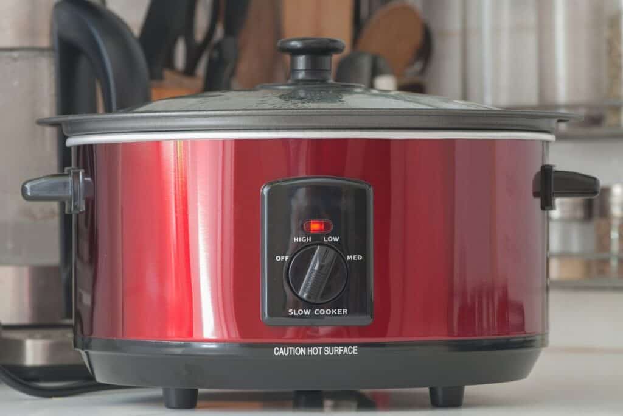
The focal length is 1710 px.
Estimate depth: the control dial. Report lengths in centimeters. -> 118.6 cm
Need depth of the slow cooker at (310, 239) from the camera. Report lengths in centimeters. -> 119.3 cm
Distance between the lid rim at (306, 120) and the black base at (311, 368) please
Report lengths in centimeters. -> 17.3 cm
